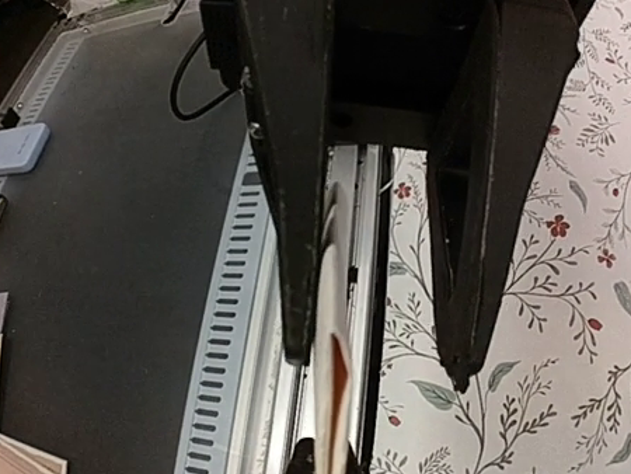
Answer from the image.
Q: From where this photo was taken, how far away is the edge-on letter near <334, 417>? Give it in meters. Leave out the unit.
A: 0.079
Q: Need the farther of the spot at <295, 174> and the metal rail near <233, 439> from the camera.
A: metal rail near <233, 439>
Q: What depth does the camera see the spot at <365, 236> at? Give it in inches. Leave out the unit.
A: 14.7
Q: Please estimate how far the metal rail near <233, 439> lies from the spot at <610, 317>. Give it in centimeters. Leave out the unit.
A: 28.0
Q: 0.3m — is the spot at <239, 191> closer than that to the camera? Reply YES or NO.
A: NO
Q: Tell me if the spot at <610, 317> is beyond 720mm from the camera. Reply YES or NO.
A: NO
